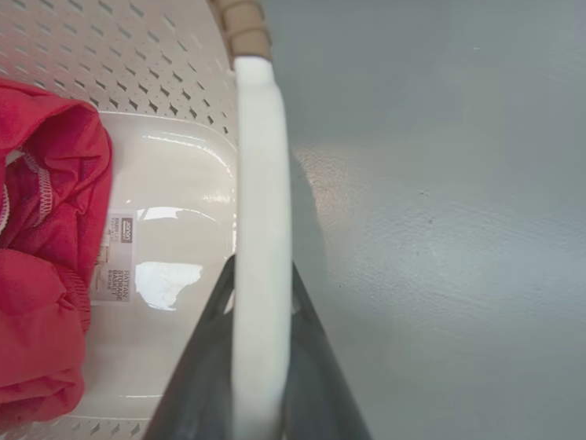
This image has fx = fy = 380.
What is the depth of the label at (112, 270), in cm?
21.3
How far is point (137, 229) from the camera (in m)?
0.218
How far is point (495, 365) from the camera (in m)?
0.202
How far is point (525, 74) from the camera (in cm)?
20.0
